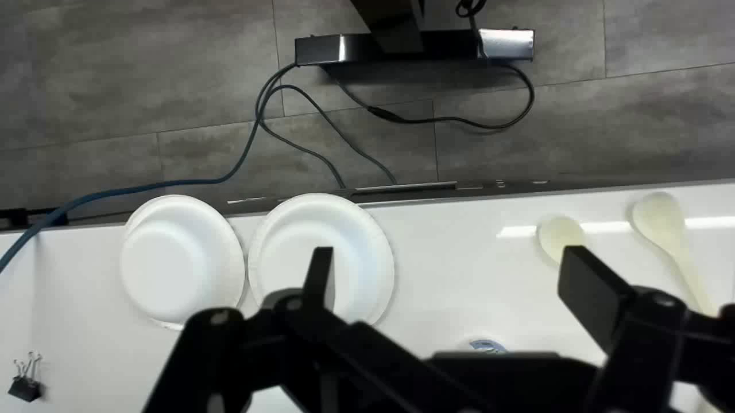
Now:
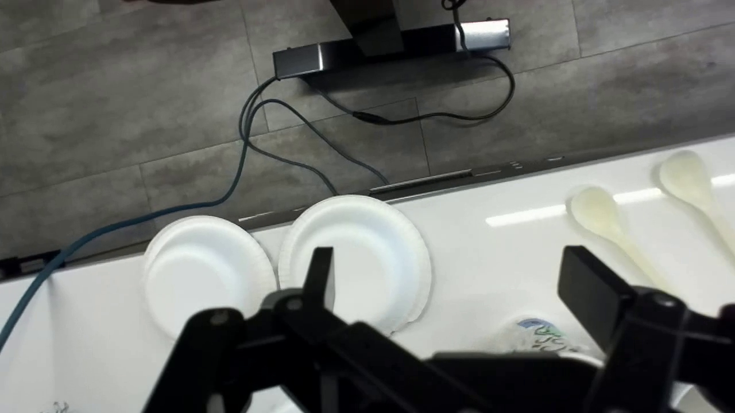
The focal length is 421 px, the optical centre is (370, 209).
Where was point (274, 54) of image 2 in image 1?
[296, 40]
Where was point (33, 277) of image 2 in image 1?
[22, 232]
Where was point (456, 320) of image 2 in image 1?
[414, 331]
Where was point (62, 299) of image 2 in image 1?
[47, 257]
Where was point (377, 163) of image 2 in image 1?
[386, 160]
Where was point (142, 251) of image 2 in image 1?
[124, 221]
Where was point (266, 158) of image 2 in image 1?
[278, 141]
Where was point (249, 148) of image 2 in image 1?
[262, 130]
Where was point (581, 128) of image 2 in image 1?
[596, 149]
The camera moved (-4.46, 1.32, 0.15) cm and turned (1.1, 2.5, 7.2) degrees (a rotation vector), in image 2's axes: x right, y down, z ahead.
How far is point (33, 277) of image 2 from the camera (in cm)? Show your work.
Same point in image 1: (22, 232)
Lens distortion: small
With the camera's turn undone = (22, 232) rotated by (-1.1, -2.5, -7.2) degrees = (-4, 288)
Shift in x = -4 − 33 = -37 px
Pixels from centre = -4 − 370 = -374 px
Depth = (focal length × move right − pixels from centre × move ahead) / shift = (421 × (-4.46) − (-374) × 0.15) / (-37) = (-1877.66 − (-56.1)) / (-37) = -1821.56 / (-37) = 49.2 cm
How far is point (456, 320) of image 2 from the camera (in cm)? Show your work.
Same point in image 1: (414, 331)
Lens distortion: small
With the camera's turn undone = (414, 331) rotated by (-1.1, -2.5, -7.2) degrees = (411, 334)
Shift in x = 411 − 456 = -45 px
Pixels from centre = 411 − 370 = 41 px
Depth = (focal length × move right − pixels from centre × move ahead) / shift = (421 × (-4.46) − 41 × 0.15) / (-45) = (-1877.66 − 6.15) / (-45) = -1883.81 / (-45) = 41.9 cm
